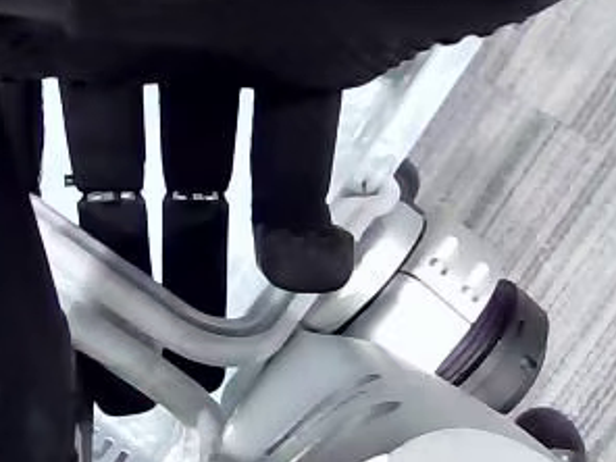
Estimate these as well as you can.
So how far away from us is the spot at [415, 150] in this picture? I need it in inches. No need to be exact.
Roughly 24 in.

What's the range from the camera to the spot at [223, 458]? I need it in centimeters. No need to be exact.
Roughly 17 cm.

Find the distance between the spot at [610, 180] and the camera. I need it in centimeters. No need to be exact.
Roughly 61 cm.

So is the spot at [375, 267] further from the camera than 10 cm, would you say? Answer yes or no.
Yes.

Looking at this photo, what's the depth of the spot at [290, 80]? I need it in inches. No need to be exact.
Roughly 3 in.

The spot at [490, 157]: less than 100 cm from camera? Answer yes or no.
Yes.

